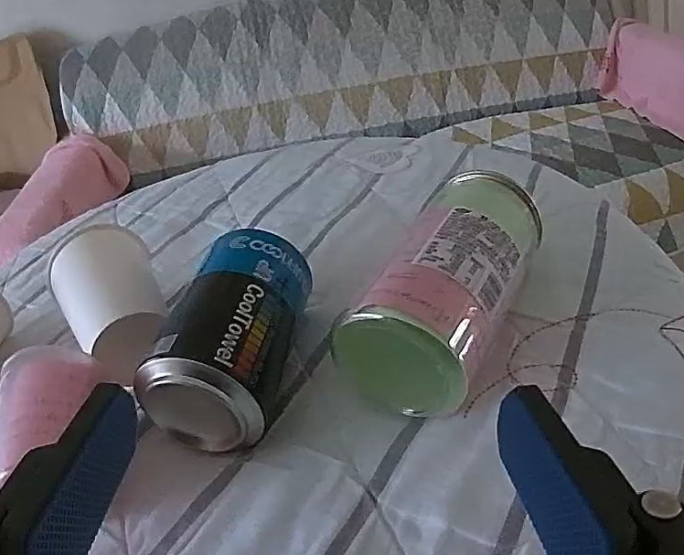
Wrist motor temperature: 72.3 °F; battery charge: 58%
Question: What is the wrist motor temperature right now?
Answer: The wrist motor temperature is 72.3 °F.

Question: Find the depth of the pink-and-green can seen at (440, 303). Roughly is fine.
Answer: Around 237 millimeters.

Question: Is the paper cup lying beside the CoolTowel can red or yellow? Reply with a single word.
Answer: White

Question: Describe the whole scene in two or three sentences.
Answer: A black and blue CoolTowel can, a pink and green can, a white cup and a pink cup lie on a white cloth with grey stripes. Two blue and black gripper fingers reach in from the bottom corners. Behind the cloth is a sofa or similar seat covered with a quilted fabric of grey, white and mustard triangles, with pink fabric on either side.

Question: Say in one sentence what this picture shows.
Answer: A gripper with blue and black fingers faces two cans and some cups lying on a striped white cloth, with a triangle-patterned quilted cover behind.

Question: distance from camera to the spot at (477, 130)? Roughly is fine.
Answer: It's roughly 1408 millimeters from the lens.

Question: What's the distance to the pink cup seen at (33, 399) from the camera position? Roughly is fine.
Answer: Estimated at 225 millimeters.

